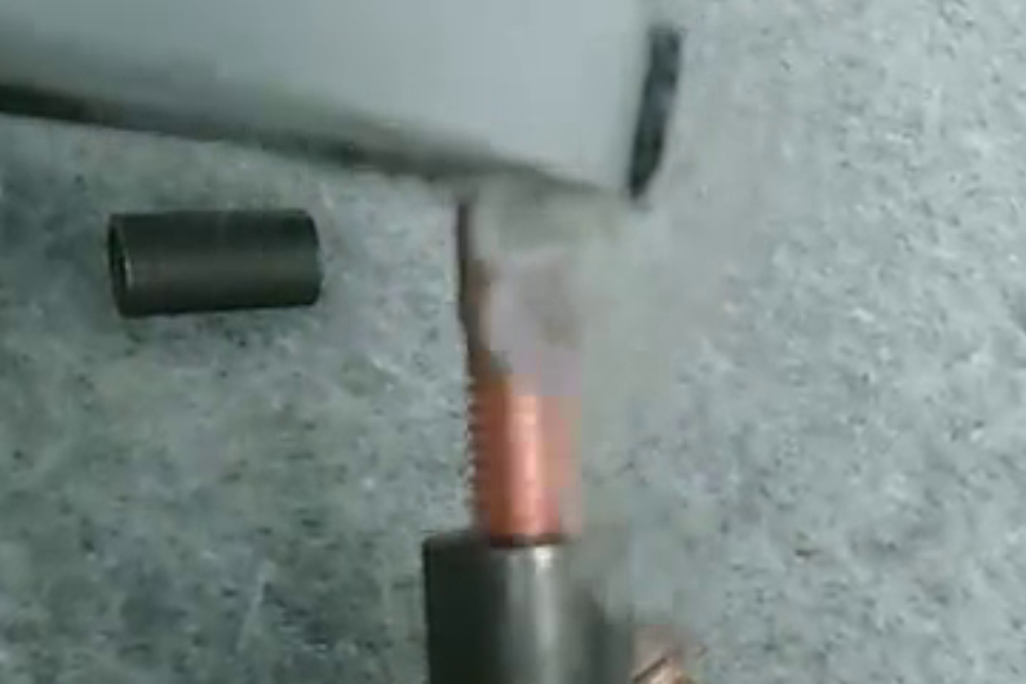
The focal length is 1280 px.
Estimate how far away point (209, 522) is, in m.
0.201
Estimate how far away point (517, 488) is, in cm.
10.4
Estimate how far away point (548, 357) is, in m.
0.103
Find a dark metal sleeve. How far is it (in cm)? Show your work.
Position in the image: (178, 260)
Edge pixels: (109, 267), (317, 254)
Size in pixels = √((317 − 109)² + (267 − 254)²) = 208 px
Physical size ≈ 3.4 cm
Distance from the camera = focal length × physical size / size in pixels = 1280 × 3.4 / 208 = 20.9 cm
